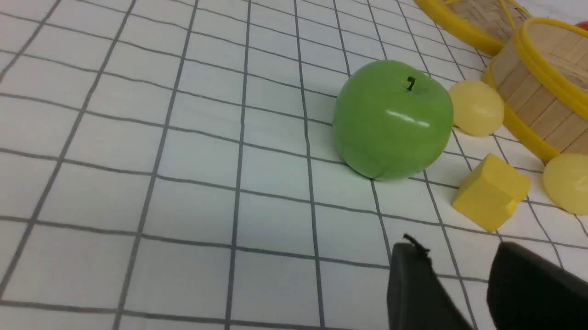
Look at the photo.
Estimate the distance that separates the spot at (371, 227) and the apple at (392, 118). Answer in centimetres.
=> Approximately 7.0 cm
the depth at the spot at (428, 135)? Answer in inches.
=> Approximately 10.0 in
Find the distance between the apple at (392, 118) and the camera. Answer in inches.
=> Approximately 9.8 in
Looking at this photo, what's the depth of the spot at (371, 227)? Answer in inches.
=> Approximately 10.4 in
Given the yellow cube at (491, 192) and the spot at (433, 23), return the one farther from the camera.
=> The spot at (433, 23)
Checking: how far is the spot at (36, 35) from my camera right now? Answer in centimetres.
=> Approximately 27.7 cm
